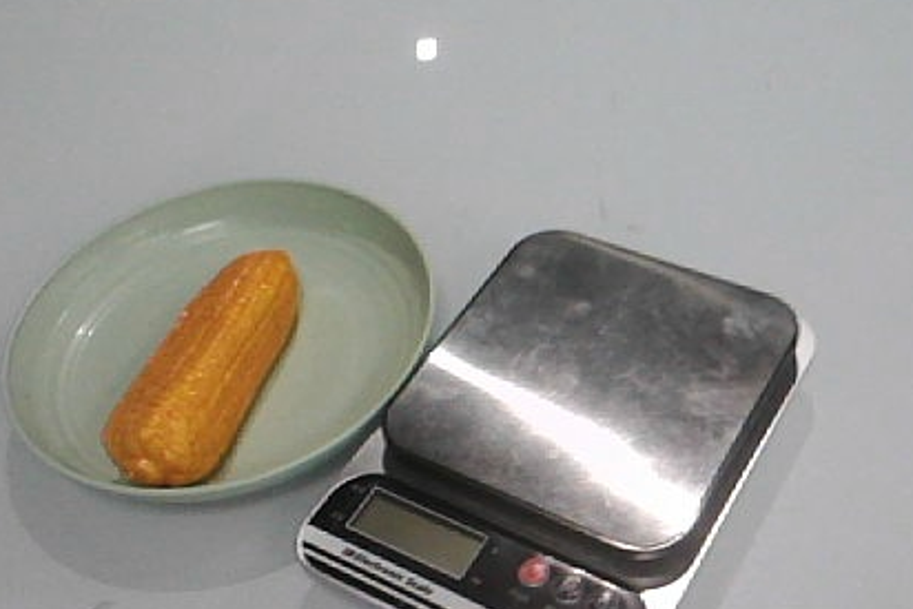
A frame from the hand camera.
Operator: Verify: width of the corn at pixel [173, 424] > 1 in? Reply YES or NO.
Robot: YES
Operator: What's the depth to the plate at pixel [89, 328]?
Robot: 533 mm
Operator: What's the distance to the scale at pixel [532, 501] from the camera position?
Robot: 408 mm
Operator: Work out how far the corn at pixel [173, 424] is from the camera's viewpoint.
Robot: 443 mm
